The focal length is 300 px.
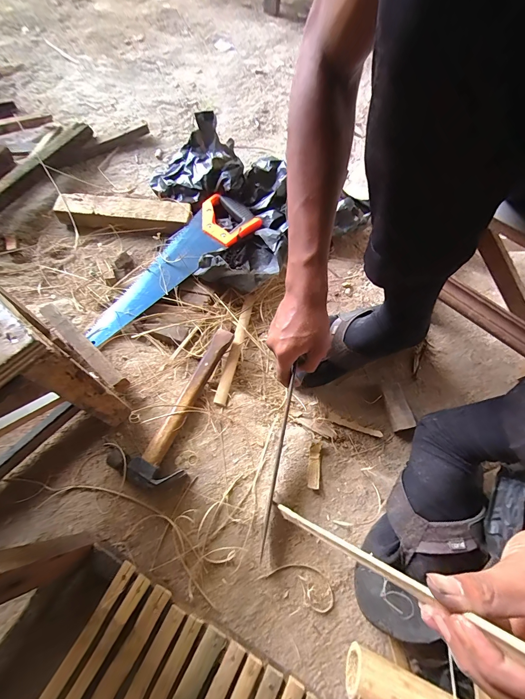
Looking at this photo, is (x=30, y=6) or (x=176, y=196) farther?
(x=30, y=6)

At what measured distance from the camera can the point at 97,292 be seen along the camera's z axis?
0.554m

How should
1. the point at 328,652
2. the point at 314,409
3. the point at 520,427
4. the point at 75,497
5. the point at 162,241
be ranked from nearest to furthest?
the point at 520,427
the point at 328,652
the point at 75,497
the point at 314,409
the point at 162,241

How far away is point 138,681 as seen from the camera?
28.2 centimetres

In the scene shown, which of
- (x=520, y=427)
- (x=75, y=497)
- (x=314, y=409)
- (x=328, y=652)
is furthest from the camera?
(x=314, y=409)

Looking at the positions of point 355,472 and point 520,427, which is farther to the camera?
point 355,472

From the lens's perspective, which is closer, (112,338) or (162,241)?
(112,338)

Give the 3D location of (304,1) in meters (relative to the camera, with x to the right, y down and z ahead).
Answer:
(0.169, -1.419, 1.228)

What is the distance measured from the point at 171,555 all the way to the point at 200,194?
2.080 ft

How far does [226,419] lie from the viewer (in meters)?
0.432

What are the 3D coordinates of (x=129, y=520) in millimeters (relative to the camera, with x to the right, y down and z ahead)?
(-162, 208, 368)

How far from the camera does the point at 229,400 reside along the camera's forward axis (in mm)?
445

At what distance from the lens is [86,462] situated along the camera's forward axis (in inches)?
15.53

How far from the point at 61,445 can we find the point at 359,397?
0.441 metres

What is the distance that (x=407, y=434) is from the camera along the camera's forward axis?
0.472 meters

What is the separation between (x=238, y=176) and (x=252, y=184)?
0.106 ft

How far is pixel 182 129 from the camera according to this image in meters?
0.814

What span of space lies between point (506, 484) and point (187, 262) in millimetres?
569

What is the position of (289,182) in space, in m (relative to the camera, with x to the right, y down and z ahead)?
(0.032, -0.196, 0.355)

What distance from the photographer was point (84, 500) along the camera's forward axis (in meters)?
0.377

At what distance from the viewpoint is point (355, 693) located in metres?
0.286

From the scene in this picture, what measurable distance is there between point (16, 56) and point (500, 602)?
1.562 m

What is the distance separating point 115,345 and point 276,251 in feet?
1.047
